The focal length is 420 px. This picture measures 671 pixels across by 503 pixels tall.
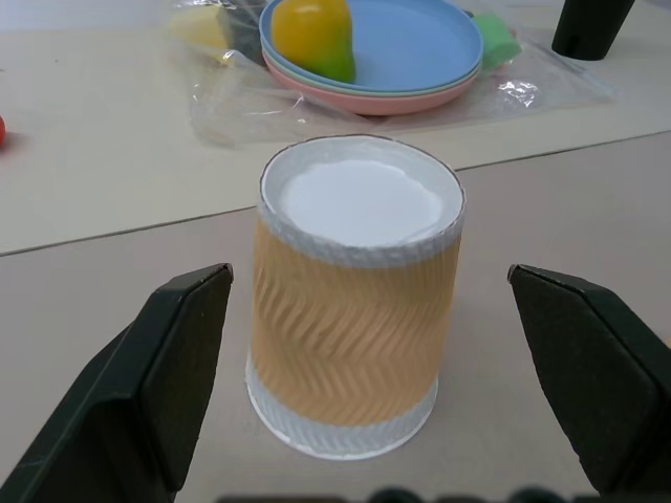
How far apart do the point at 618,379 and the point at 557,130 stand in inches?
12.81

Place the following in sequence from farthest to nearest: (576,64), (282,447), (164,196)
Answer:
1. (576,64)
2. (164,196)
3. (282,447)

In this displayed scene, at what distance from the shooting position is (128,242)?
0.707 feet

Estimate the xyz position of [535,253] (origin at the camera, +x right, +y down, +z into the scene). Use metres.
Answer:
(0.108, 0.000, 0.223)

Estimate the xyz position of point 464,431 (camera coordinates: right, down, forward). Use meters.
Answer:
(0.047, 0.064, 0.148)

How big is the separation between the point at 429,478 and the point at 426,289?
0.067m

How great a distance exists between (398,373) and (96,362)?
9.2 cm

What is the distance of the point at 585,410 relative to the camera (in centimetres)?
7.2

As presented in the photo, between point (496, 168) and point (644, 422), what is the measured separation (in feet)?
0.826

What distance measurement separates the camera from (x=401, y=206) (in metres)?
0.116

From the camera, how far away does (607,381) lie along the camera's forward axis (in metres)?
0.067

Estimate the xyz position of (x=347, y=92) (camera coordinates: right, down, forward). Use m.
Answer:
(0.010, -0.123, 0.316)

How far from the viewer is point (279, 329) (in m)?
0.127

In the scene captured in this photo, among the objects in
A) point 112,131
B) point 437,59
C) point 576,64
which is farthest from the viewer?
point 576,64

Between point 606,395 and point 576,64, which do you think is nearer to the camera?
point 606,395

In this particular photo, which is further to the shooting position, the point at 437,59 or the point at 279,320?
the point at 437,59

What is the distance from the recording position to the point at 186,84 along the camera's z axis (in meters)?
0.359

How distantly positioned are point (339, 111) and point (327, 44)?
0.163ft

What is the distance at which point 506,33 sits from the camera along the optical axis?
399 mm

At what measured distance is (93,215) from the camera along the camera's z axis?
0.230 meters

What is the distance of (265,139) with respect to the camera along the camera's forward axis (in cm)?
29.7

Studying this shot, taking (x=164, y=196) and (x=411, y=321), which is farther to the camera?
(x=164, y=196)

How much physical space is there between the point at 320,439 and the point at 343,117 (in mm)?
250
